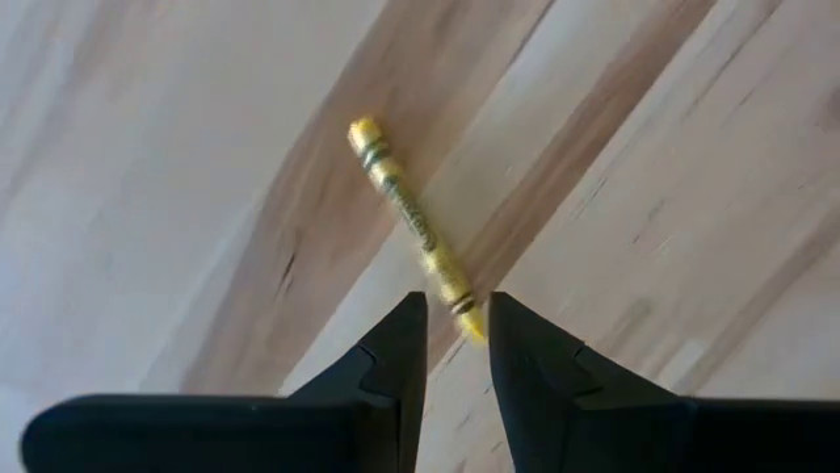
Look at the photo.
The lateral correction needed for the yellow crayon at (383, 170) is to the left.
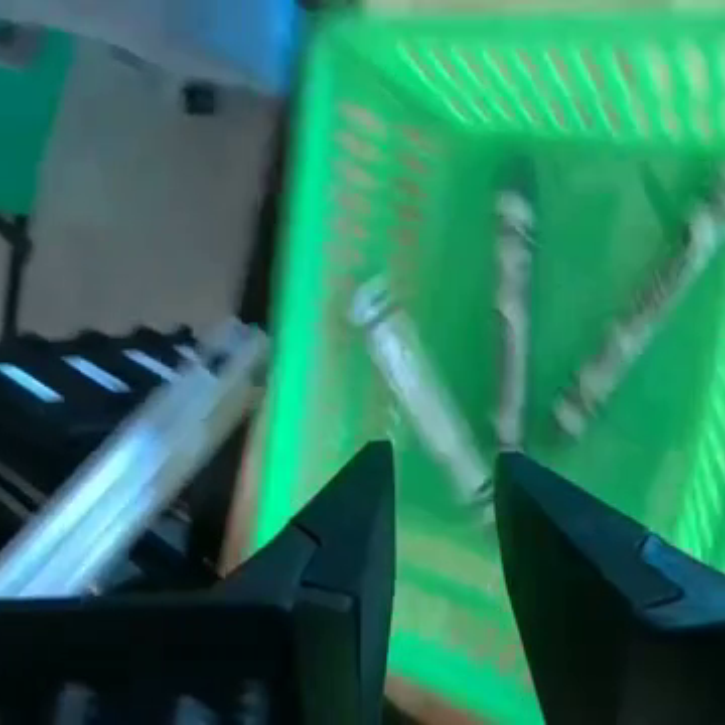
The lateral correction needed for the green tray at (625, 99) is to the right.
